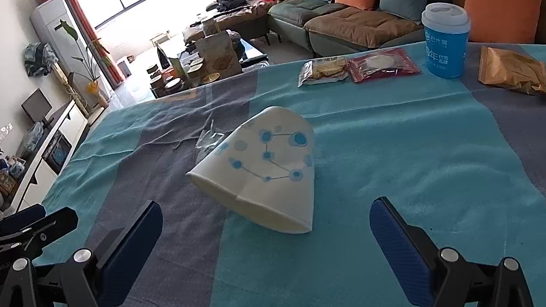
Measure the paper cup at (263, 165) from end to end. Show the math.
Real size: about 8.6 cm
Endpoints: (231, 132), (313, 218)
Size in the image = sqrt((313 - 231)^2 + (218 - 132)^2) = 119 px
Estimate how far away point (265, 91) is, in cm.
32.7
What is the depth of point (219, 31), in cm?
181.1
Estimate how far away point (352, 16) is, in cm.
140.3
